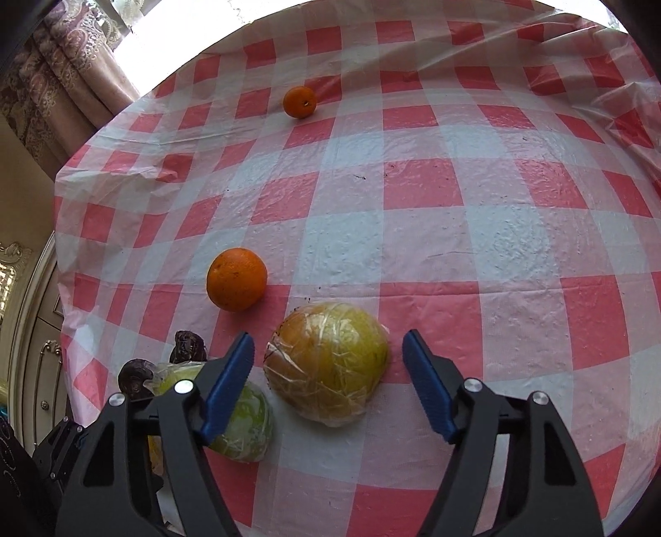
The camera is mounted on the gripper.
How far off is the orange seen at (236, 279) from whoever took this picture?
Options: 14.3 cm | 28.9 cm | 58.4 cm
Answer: 14.3 cm
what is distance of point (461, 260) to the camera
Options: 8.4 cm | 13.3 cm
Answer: 13.3 cm
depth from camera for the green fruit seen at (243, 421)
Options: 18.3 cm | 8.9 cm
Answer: 8.9 cm
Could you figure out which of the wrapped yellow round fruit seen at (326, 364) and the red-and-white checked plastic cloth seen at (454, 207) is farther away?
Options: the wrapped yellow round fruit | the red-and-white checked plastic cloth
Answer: the red-and-white checked plastic cloth
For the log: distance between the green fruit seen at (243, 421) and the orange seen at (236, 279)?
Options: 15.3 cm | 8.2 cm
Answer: 8.2 cm
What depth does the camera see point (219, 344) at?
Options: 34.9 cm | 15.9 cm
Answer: 15.9 cm
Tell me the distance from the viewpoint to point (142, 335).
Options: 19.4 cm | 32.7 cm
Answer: 19.4 cm
